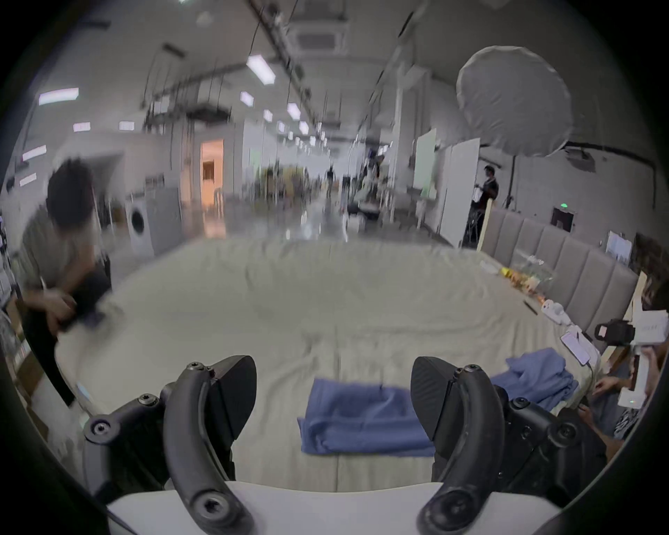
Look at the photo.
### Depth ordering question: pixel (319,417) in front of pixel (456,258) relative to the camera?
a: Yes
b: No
a

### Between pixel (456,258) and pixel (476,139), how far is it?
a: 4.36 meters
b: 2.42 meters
b

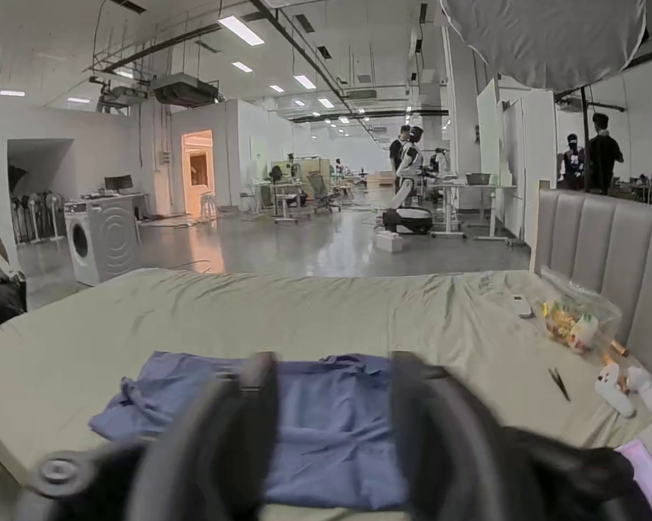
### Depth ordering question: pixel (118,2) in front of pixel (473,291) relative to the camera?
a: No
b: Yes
a

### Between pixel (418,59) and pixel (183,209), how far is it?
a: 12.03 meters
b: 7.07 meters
b

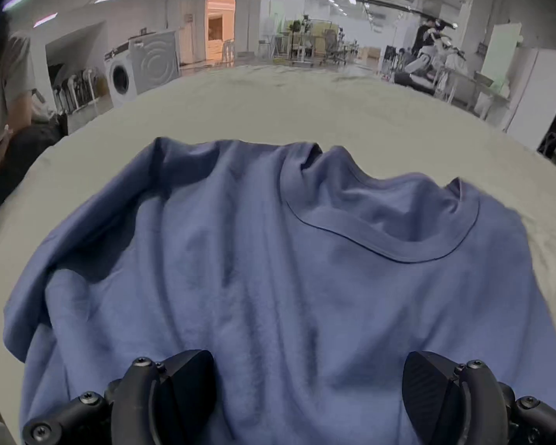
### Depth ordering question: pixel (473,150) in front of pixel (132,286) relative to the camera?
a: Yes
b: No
b

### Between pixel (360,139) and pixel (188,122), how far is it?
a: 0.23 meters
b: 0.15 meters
a

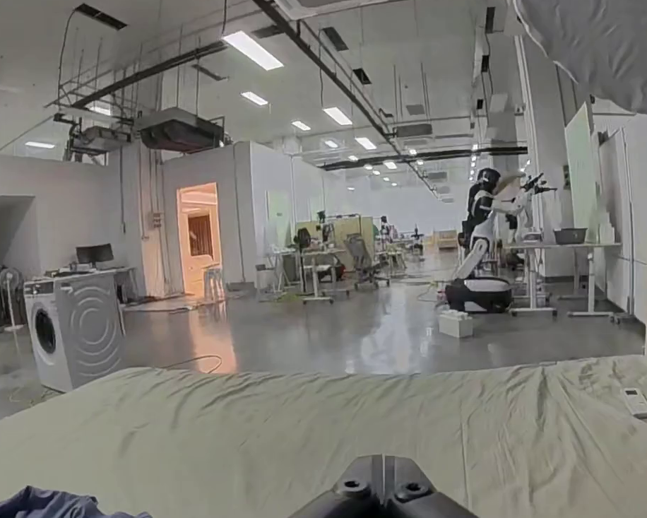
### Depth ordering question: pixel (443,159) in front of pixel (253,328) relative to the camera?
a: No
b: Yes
a

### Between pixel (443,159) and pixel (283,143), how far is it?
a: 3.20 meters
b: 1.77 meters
a

